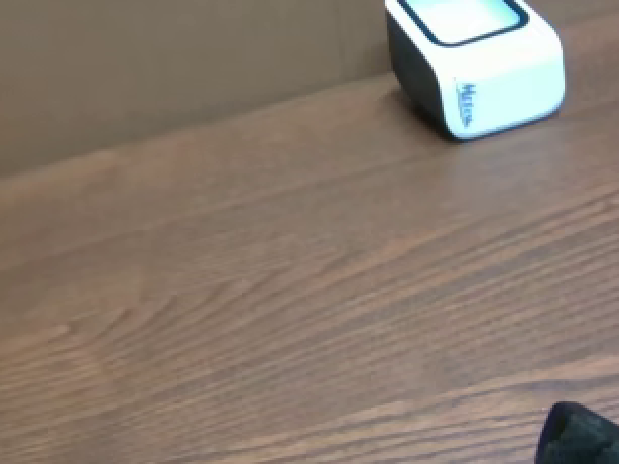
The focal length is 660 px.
**Question:** camera to the spot at pixel x=462, y=372 distance pls
Report lengths in centimetres. Round it. Digits only.
**Answer:** 32

**Question:** From where this photo was taken, how far away is the spot at pixel x=25, y=444 in centimetres? Round it. Digits only.
**Answer:** 31

**Question:** Would you say the spot at pixel x=384, y=436 sits under 10 cm away from the camera? Answer yes or no.
**Answer:** No.

**Question:** Measure the straight-line distance from the spot at pixel x=91, y=109 to the spot at pixel x=462, y=372. Report lengths in centimetres. Round it. Digits only.
**Answer:** 43

**Question:** Tell me how far it is between the spot at pixel x=25, y=444 and the spot at pixel x=45, y=388. Report lengths in centimetres. Round it. Digits only.
**Answer:** 4

**Question:** dist the spot at pixel x=384, y=436 to the spot at pixel x=486, y=152 in centimetres? Round it. Digits only.
**Answer:** 25

**Question:** Determine whether the spot at pixel x=486, y=152 is located at a distance greater than 92 cm from the camera. Answer yes or no.
**Answer:** No.

**Question:** From where this photo was taken, how far away is the spot at pixel x=615, y=283 in centimetres? Round it. Digits only.
**Answer:** 36

